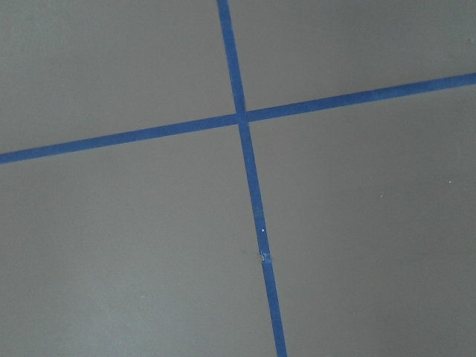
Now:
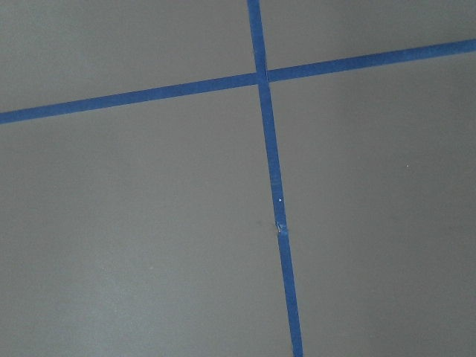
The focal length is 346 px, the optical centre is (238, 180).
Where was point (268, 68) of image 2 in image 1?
[247, 109]
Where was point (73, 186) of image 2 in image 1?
[67, 221]
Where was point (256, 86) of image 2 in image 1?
[236, 126]
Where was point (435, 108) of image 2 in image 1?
[403, 142]
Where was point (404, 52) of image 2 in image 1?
[372, 92]
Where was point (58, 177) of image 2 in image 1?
[53, 213]
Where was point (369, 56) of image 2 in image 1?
[339, 96]
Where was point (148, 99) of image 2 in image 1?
[136, 139]
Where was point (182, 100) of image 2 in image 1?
[168, 139]
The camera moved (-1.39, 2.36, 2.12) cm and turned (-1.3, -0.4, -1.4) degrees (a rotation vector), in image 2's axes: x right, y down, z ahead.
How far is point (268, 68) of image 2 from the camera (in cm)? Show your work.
Match in image 1: (247, 109)
Lens distortion: small
With the camera's turn undone = (247, 109) rotated by (1.3, 0.4, 1.4) degrees = (251, 101)
Disparity in y = 101 - 68 = 33 px
Pixels from centre = 101 - 180 = -79 px
Depth = (focal length · move down - pixels from centre · move ahead) / disparity = (346 · 2.36 - (-79) · 2.12) / 33 = (816.56 - (-167.48)) / 33 = 984.04 / 33 = 29.8 cm
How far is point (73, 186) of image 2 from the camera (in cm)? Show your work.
Match in image 1: (67, 221)
Lens distortion: small
With the camera's turn undone = (67, 221) rotated by (1.3, 0.4, 1.4) degrees = (70, 209)
Disparity in y = 209 - 186 = 23 px
Pixels from centre = 209 - 180 = 29 px
Depth = (focal length · move down - pixels from centre · move ahead) / disparity = (346 · 2.36 - 29 · 2.12) / 23 = (816.56 - 61.48) / 23 = 755.08 / 23 = 32.8 cm
